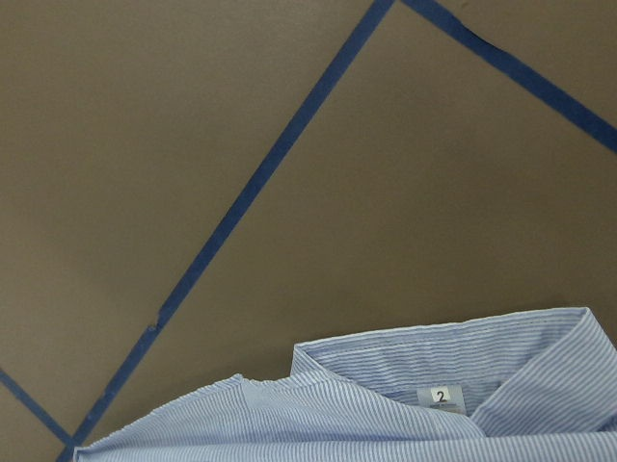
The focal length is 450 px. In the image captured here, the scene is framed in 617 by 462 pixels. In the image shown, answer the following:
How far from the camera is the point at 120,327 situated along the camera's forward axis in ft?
1.03

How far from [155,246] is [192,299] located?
0.04 m

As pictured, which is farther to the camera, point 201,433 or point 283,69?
point 201,433

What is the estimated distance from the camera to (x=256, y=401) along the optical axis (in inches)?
11.09

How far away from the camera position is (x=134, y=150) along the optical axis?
0.979 feet

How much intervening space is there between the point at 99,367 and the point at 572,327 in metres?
0.31

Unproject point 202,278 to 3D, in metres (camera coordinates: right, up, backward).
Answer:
(-0.070, -0.032, -0.294)

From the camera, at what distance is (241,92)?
278 millimetres

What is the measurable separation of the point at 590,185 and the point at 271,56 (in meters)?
0.19

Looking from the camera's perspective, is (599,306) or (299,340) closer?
(599,306)

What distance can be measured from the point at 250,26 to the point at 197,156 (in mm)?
87

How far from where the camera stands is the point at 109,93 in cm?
30.0

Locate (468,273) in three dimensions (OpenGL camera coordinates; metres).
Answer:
(0.090, -0.025, -0.254)

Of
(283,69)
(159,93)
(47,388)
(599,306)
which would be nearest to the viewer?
(599,306)

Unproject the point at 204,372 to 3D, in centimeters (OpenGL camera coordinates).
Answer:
(-7.0, -9.6, -29.8)

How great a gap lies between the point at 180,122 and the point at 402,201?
0.493ft

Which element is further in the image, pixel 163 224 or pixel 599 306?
pixel 163 224

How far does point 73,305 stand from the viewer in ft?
1.05

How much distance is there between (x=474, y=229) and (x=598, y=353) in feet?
0.29

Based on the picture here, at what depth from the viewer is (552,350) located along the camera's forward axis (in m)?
0.24

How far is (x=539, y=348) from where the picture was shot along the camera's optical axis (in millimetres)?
247

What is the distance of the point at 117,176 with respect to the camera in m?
0.30

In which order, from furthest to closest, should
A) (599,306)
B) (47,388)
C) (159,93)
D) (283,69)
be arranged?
(47,388)
(159,93)
(283,69)
(599,306)
